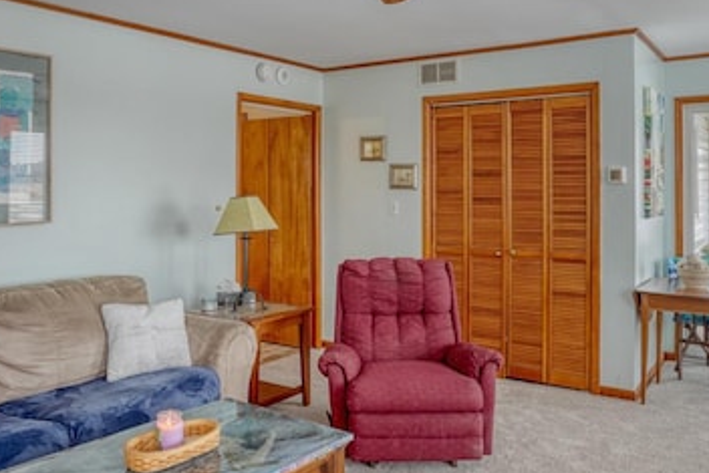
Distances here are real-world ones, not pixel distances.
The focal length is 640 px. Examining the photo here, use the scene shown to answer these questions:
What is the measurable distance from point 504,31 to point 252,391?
9.25 feet

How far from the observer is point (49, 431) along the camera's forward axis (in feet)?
8.68

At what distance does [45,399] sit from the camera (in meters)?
2.98

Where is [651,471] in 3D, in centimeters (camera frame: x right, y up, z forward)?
(145, -114, 334)

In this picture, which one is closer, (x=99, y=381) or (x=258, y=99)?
(x=99, y=381)

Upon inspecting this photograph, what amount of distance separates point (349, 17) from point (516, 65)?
4.87ft

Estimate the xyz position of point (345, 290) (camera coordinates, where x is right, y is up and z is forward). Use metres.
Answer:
(-0.06, -0.31, 3.78)

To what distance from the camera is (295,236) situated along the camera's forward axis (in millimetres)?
5797

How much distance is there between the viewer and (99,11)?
142 inches

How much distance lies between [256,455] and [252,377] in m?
1.58

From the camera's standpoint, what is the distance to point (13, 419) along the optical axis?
108 inches

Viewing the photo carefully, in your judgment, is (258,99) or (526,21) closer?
(526,21)

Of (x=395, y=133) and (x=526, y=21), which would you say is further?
(x=395, y=133)

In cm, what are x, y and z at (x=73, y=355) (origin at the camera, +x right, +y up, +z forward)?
(-141, -59, 324)

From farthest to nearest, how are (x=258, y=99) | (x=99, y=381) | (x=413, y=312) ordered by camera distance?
1. (x=258, y=99)
2. (x=413, y=312)
3. (x=99, y=381)

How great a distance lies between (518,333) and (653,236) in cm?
126

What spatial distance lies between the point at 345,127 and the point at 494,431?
2.76m

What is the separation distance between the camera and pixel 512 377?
4.87m

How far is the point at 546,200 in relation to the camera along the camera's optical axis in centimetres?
463

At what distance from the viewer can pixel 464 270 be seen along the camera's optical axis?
5016 millimetres

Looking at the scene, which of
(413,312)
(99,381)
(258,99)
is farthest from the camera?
(258,99)

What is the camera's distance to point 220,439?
8.10ft

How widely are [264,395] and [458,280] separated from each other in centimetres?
172
